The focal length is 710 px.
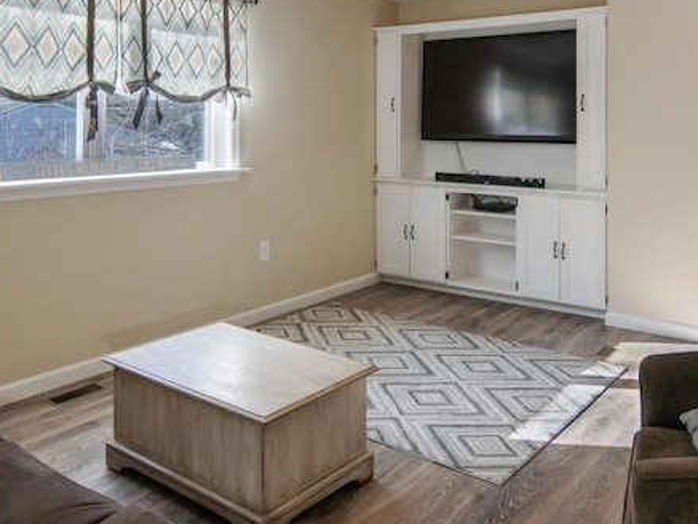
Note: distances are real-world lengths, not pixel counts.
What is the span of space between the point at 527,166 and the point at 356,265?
1.50 meters

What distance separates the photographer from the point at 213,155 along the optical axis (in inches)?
174

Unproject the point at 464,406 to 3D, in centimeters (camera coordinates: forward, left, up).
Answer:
(333, -53, -67)

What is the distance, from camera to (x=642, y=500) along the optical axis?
1461 millimetres

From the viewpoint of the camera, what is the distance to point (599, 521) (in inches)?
94.5

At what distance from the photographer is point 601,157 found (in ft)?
14.8

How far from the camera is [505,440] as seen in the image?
9.80ft

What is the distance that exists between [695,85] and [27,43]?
11.6 ft

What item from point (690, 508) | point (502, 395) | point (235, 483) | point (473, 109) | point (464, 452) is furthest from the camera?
point (473, 109)

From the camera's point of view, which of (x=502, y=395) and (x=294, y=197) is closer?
(x=502, y=395)

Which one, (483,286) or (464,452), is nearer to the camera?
(464,452)

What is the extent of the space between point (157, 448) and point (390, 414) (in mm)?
1092

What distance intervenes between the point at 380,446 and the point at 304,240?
232 cm

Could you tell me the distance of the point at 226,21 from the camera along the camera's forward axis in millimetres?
4183

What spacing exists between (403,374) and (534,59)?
2.47 m

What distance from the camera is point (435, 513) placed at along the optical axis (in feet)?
8.07

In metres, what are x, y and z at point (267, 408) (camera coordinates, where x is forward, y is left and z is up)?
(2.27, 0.25, -0.46)

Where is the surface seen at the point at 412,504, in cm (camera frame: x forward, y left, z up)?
(252, -22, -84)

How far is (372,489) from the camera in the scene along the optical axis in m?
2.62

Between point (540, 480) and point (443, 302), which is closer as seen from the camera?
point (540, 480)

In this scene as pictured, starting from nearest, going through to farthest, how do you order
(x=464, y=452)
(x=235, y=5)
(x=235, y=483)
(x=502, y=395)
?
(x=235, y=483) → (x=464, y=452) → (x=502, y=395) → (x=235, y=5)

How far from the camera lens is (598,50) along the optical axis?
14.6 ft

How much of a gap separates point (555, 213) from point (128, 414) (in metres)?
3.14
